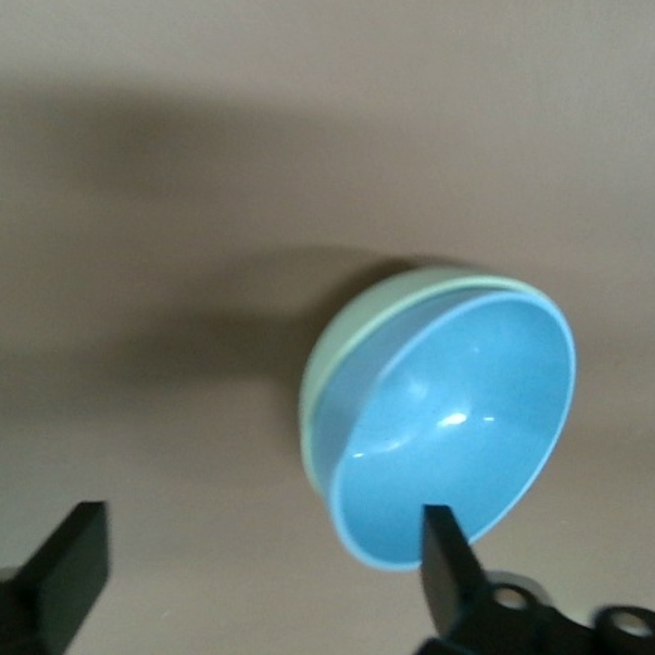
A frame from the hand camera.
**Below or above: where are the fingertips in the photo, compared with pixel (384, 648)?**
Above.

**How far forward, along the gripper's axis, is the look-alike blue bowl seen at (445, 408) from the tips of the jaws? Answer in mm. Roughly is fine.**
~145mm.

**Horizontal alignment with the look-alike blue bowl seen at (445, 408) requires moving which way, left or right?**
Right.

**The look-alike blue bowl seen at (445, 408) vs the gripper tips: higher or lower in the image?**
Higher.

